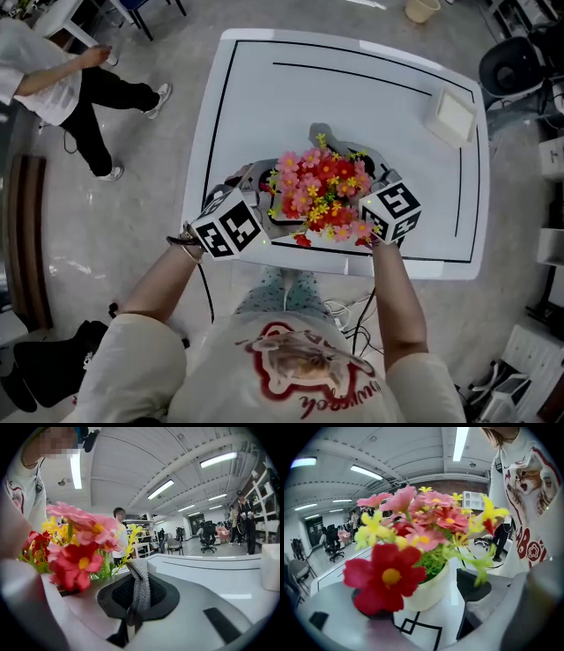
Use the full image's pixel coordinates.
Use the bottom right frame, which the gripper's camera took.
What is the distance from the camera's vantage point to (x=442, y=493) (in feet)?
8.368

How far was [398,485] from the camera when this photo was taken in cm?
257.0

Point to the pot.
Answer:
[433,586]

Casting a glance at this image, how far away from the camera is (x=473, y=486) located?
205.8cm

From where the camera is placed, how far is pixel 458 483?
2.218m

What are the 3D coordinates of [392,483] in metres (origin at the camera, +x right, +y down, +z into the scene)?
(-1.558, -2.577, 2.410)

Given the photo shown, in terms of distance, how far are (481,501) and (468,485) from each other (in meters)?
0.928

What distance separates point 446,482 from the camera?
233.5 centimetres

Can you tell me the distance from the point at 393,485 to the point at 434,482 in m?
1.992

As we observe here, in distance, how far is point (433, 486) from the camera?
2.500 metres

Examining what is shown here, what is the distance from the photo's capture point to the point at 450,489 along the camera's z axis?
2.400 meters

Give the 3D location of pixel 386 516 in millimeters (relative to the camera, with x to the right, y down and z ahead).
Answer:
(-2164, -1253, 3348)

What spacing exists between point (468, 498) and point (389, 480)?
361.5 cm

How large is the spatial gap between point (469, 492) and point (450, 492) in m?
0.794

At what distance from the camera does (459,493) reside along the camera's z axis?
237.1 cm
